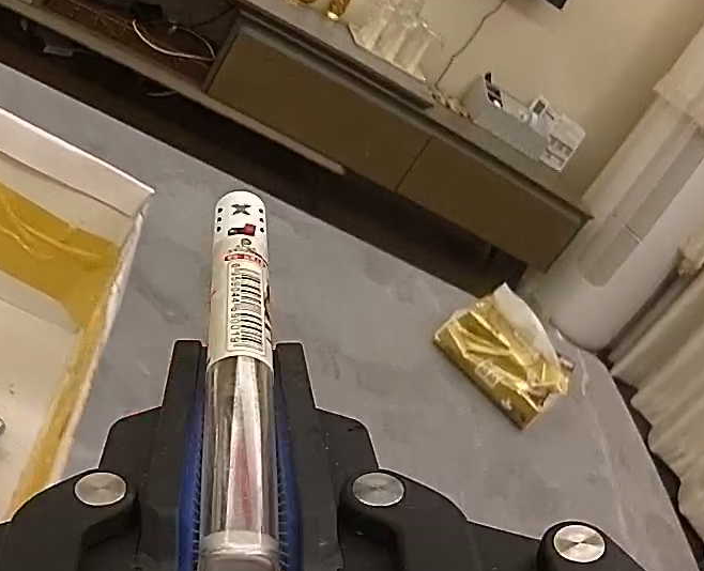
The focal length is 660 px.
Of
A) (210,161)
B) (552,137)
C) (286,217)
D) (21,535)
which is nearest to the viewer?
(21,535)

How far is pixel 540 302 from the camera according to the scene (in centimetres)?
202.7

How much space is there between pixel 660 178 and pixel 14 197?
72.67 inches

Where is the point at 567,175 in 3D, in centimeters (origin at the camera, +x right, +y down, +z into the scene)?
(74.3, -34.8, 214.0)

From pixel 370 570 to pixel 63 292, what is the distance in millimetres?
340

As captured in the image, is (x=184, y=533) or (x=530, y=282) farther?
(x=530, y=282)

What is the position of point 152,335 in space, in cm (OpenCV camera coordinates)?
(-13.3, 3.5, 42.9)

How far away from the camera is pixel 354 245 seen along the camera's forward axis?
2.339 ft

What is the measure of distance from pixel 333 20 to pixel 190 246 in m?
1.399

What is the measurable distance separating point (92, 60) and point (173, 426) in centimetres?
179.3

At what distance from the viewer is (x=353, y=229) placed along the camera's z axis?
1.788 meters

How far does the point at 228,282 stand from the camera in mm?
113

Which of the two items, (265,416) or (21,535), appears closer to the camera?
(21,535)

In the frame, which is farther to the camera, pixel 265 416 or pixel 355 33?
pixel 355 33

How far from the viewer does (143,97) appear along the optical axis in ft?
5.485

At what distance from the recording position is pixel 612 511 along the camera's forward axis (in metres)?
0.604

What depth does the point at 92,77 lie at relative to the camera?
1.620 meters

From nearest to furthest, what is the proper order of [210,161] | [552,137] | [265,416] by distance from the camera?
1. [265,416]
2. [210,161]
3. [552,137]

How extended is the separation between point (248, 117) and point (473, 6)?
0.785m

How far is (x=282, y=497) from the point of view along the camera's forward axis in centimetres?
8.6

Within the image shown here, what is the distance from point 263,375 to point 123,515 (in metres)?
0.034

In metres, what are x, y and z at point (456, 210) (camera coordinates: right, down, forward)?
(0.290, -0.201, 1.796)

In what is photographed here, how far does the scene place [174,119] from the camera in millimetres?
1677
